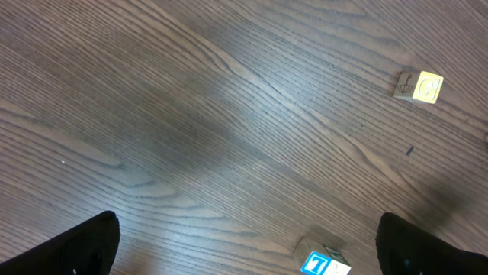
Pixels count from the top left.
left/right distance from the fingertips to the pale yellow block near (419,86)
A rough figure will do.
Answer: right: 19 cm
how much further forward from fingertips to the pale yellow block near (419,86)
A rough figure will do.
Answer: around 19 cm
